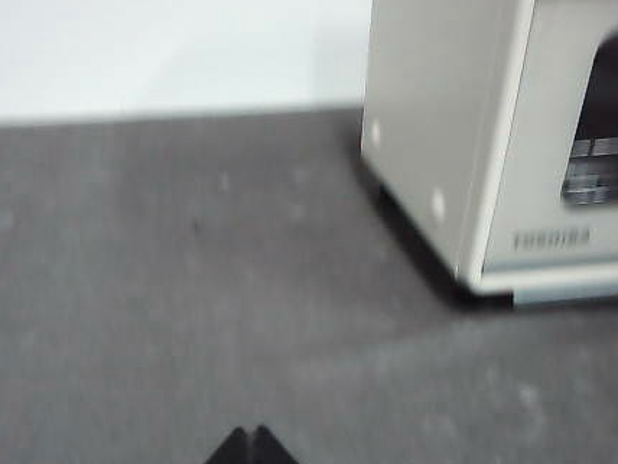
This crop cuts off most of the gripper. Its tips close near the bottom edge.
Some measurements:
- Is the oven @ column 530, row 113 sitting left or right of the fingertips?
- From what I can see, right.
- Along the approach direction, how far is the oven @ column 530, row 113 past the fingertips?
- I'd say 198 millimeters.
